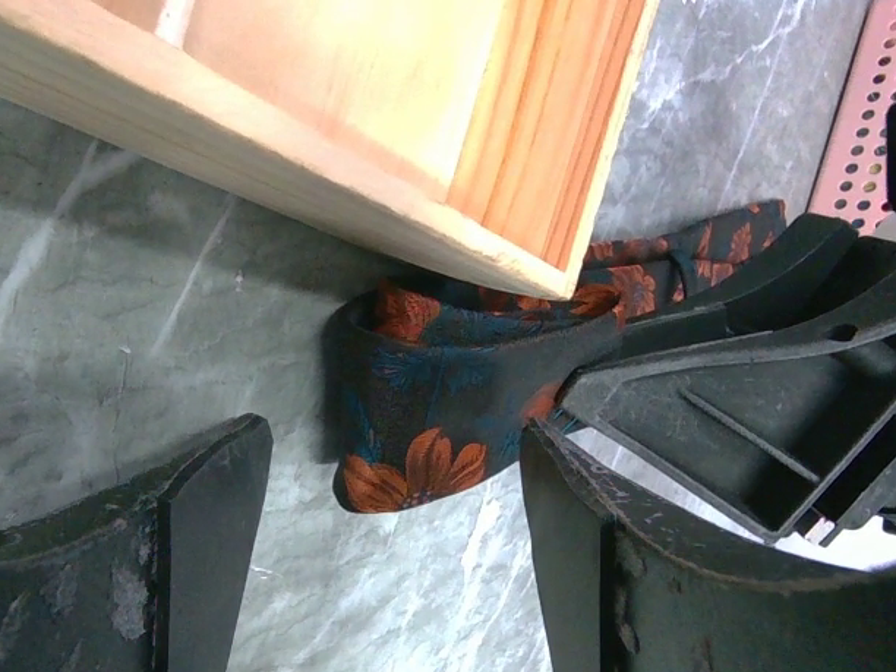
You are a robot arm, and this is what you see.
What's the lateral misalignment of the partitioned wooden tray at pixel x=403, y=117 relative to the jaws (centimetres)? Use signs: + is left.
-0.2

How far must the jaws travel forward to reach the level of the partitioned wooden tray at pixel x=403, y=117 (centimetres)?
7.3

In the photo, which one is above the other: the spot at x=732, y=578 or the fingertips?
the fingertips

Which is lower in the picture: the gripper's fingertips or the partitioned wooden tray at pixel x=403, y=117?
the gripper's fingertips

